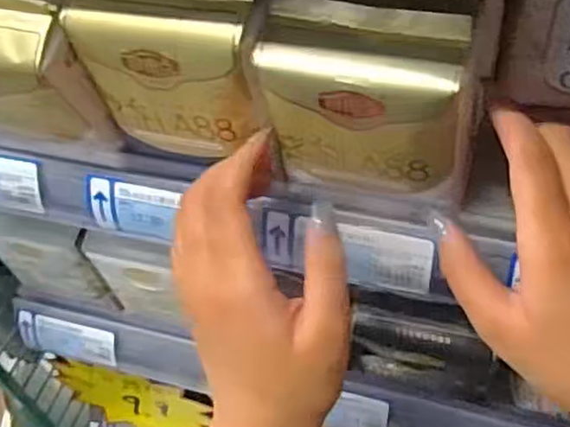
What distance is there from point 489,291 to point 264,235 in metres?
0.132

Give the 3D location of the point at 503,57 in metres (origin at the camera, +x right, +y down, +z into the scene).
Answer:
(0.126, -0.090, 0.366)

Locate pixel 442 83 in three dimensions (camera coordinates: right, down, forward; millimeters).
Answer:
(63, -52, 256)

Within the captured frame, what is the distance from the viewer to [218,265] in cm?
29.0

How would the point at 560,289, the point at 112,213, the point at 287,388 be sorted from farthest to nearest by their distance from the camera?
the point at 112,213, the point at 287,388, the point at 560,289

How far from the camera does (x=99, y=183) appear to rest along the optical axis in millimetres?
393

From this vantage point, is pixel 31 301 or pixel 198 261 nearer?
pixel 198 261

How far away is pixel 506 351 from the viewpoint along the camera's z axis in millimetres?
282

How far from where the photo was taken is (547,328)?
0.264m

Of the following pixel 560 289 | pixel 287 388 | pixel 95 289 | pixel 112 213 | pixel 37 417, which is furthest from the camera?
pixel 37 417

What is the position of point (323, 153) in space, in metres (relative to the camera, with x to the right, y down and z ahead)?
(0.018, -0.029, 0.313)

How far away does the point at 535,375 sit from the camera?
278 mm

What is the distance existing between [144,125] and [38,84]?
54mm

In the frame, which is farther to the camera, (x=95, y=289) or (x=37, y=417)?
(x=37, y=417)

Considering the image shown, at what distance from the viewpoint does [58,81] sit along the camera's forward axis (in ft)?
1.028

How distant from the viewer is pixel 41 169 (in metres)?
0.402

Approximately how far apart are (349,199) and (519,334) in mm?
110

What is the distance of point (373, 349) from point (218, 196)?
0.176 meters

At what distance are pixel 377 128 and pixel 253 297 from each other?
90 millimetres

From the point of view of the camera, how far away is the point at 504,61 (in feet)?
1.208

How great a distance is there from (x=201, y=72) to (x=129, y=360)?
35.0 cm

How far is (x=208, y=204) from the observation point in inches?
11.74

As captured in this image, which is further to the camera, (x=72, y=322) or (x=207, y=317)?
(x=72, y=322)
